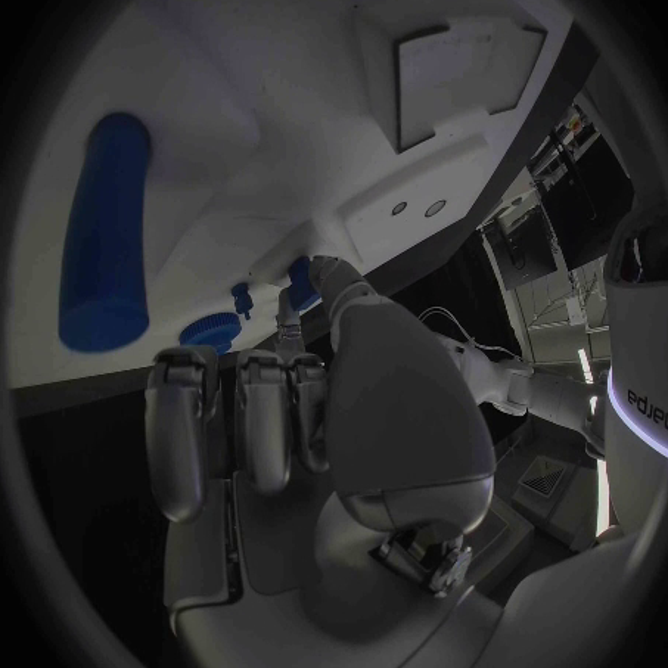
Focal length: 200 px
### the depth at the point at 264,246? No need to be exact.
approximately 5 inches

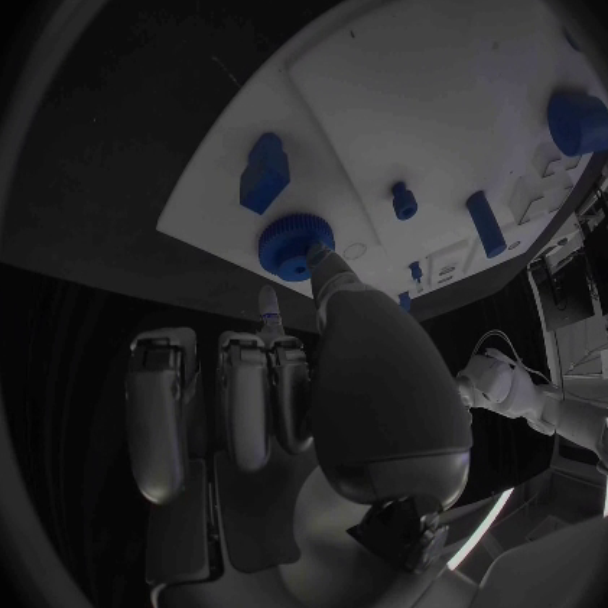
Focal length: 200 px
### the depth at the ridged knob near 296,241? No need to be exact.
approximately 5 inches

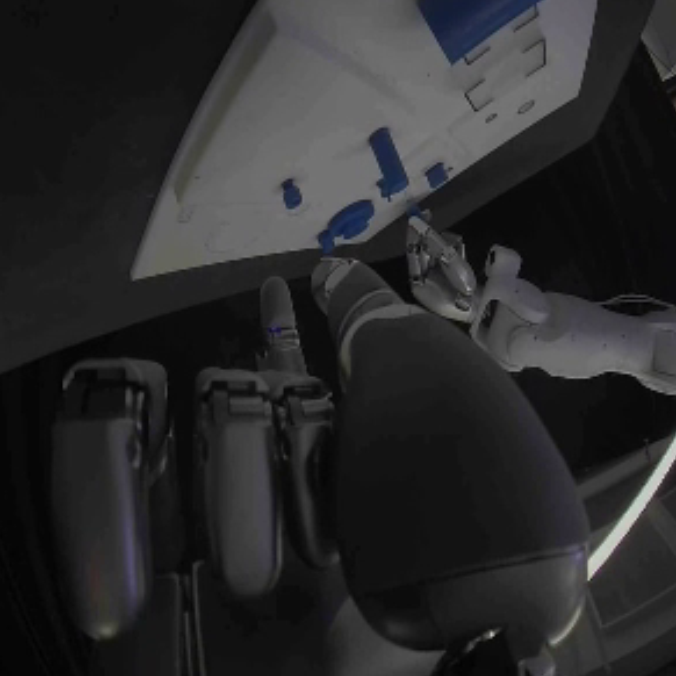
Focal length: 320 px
### the depth at the board near 303,110? No need to be exact.
approximately 6 inches

